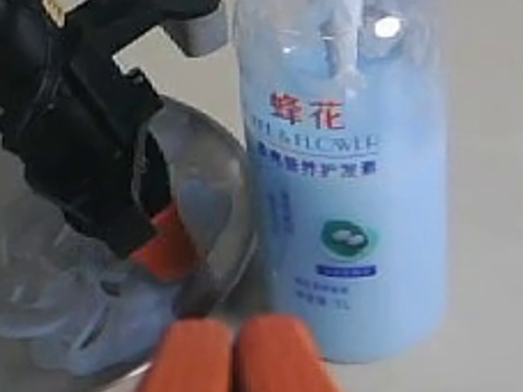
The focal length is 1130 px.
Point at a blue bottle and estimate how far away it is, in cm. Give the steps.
Position in the image: (337, 33)
Endpoints: (241, 76), (435, 53)
Size in the image = √((435 - 241)² + (76 - 53)²) = 195 px
Physical size ≈ 7.9 cm
Distance = focal length × physical size / size in the image = 1130 × 7.9 / 195 = 45.8 cm
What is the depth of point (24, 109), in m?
0.494
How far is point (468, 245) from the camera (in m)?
0.578
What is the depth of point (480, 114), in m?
0.665
